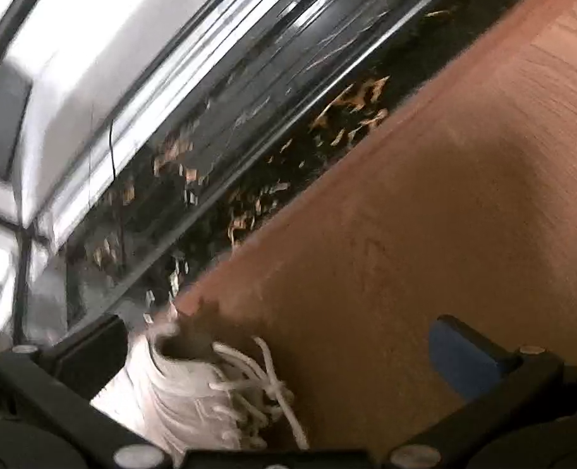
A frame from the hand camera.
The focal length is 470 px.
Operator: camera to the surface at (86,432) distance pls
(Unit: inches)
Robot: About 2.4 in.
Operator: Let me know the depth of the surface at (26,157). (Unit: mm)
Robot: Close to 1121 mm.
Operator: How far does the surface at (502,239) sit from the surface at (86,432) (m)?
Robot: About 0.253 m.
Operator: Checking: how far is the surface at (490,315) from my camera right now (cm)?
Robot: The camera is 24.9 cm from the surface at (490,315).
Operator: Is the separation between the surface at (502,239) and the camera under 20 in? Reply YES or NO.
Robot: YES
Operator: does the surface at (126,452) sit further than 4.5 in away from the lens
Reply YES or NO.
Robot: NO
